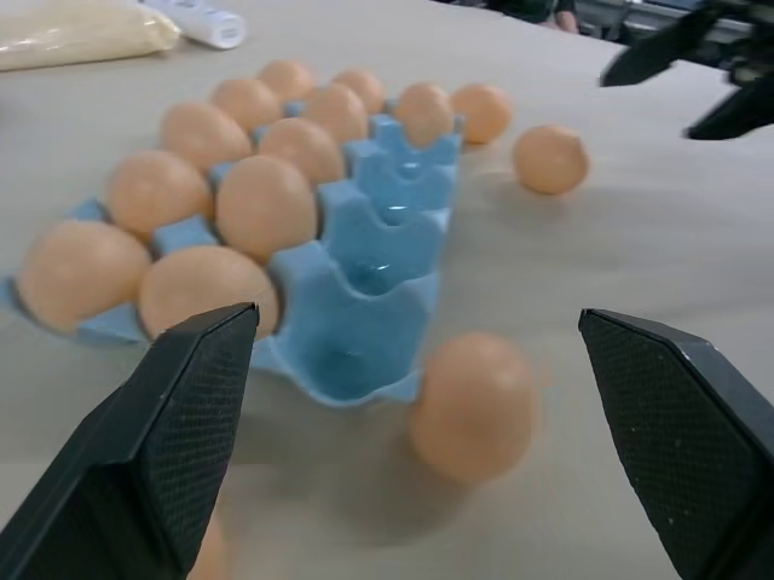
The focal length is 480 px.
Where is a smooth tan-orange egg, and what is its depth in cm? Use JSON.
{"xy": [552, 162], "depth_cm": 27.3}
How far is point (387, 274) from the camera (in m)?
0.204
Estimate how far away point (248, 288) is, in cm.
15.3
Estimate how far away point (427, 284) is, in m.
0.170
